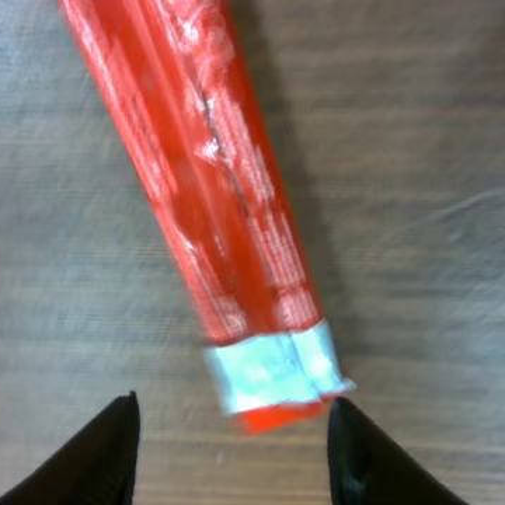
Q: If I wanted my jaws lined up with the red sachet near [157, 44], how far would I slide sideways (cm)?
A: Left by 1.4 centimetres
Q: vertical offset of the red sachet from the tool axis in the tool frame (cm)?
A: Up by 7.1 centimetres
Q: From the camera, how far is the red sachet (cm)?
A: ~8.4 centimetres
